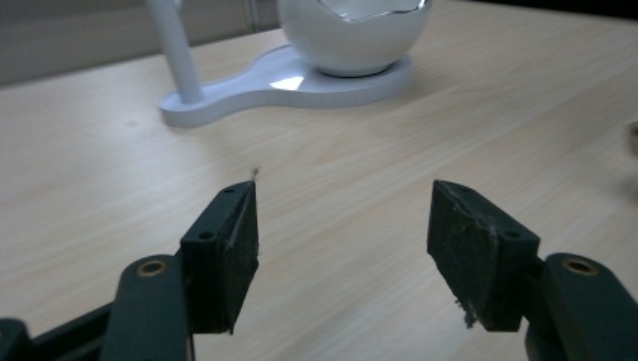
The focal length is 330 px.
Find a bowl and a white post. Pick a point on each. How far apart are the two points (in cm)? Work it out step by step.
Bowl: at (351, 35), depth ≈ 25.4 cm
White post: at (184, 78), depth ≈ 26.8 cm
Difference in the image plane ≈ 13.9 cm
Depth difference = 26.8 - 25.4 = 1.4 cm
Distance = √(difference in the image plane² + depth difference²) = √(13.9² + 1.4²) = 14.0 cm
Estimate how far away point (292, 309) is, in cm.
13.6
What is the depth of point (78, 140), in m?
0.26
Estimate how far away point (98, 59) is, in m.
1.39
